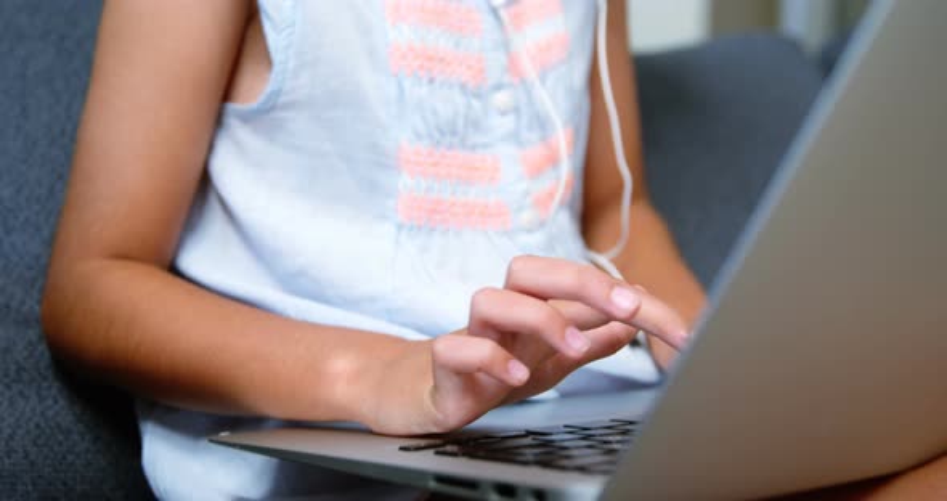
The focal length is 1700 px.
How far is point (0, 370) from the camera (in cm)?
96.0
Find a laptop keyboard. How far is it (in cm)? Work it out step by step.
Pixel: (544, 445)
Edge pixels: (398, 448), (631, 442)
Span in the image = √((631 - 398)² + (448 - 442)²) = 233 px
Real span ≈ 9.8 cm
Distance from the camera = focal length · real span / span in the image = 1700 · 9.8 / 233 = 71.5 cm
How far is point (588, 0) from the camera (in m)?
1.061
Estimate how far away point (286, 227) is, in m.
0.942
